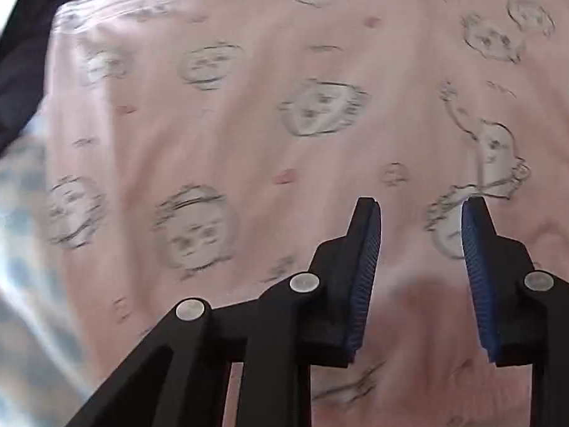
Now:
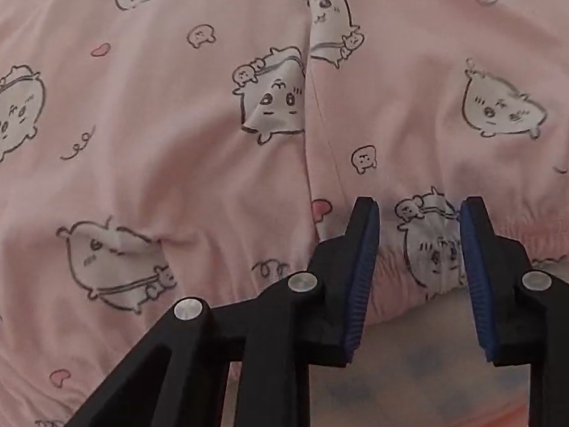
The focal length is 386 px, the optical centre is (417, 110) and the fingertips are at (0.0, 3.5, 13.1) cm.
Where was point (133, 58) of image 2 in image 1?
[327, 192]
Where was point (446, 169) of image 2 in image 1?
out of view
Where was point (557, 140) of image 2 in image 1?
out of view
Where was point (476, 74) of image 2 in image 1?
out of view
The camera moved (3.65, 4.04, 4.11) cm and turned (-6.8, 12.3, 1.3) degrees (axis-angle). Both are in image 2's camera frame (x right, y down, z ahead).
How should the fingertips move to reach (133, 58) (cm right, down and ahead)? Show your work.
Match in image 1: (327, 192)
Lens distortion: too large to triangulate
Depth by eye ≈ 12.5 cm
Right of the camera ≈ -11.6 cm
Down from the camera ≈ -2.1 cm
Offset = (right, down, depth) - fingertips = (-11.6, -2.1, 12.5) - (0.0, 3.5, 13.1) = (-11.6, -5.6, -0.6) cm
Is that point where the fingertips would close? no
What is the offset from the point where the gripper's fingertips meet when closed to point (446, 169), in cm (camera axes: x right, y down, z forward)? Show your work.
Match in image 1: out of view, so can't triangulate
Depth by eye ≈ 13.9 cm
Right of the camera = (x - centre x) × depth / focal length = (446 - 417) × 13.9 / 386 = 1.0 cm
Down from the camera = (y - centre y) × depth / focal length = (169 - 110) × 13.9 / 386 = 2.1 cm
Offset = (right, down, depth) - fingertips = (1.0, 2.1, 13.9) - (0.0, 3.5, 13.1) = (1.0, -1.4, 0.8) cm
Is that point where the fingertips would close? maybe
